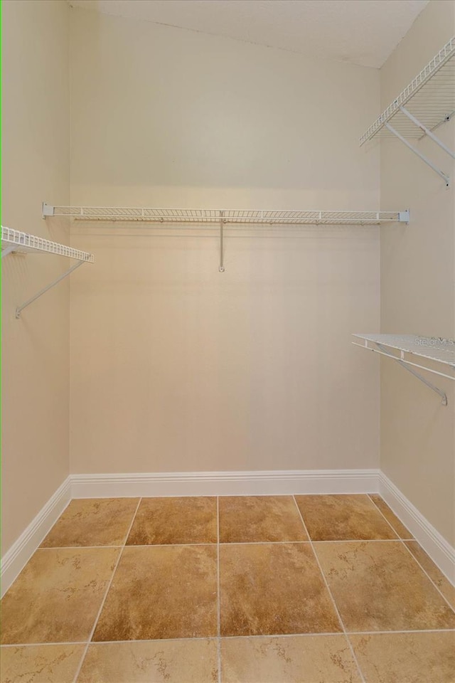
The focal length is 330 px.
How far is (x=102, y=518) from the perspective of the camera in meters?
1.80

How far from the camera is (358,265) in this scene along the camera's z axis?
6.58ft

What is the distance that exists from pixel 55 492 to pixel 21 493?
0.36m

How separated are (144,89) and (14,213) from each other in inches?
43.8

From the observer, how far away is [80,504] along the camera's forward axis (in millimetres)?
1931

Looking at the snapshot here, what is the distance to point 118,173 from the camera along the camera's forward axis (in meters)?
1.92

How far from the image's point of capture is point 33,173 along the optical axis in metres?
1.54

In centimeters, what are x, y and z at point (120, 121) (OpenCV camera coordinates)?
(-62, -127, 190)

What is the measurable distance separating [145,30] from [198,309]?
1.61 meters

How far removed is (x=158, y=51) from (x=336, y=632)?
114 inches

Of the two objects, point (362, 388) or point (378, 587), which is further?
point (362, 388)

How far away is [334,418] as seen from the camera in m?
2.04

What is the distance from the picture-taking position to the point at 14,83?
1372 mm

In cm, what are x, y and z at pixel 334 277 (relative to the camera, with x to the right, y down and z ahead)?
(65, -39, 201)

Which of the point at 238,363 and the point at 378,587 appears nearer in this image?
the point at 378,587

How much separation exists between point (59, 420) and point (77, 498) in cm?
52

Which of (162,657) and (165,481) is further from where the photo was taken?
(165,481)

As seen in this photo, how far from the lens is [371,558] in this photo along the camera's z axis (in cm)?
152

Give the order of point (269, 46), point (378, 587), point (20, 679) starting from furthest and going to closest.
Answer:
point (269, 46) → point (378, 587) → point (20, 679)

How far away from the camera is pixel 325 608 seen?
127cm

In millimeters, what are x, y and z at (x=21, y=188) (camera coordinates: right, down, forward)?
(-904, -673, 1452)

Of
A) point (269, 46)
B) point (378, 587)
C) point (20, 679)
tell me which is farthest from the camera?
point (269, 46)

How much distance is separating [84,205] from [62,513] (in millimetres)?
1752
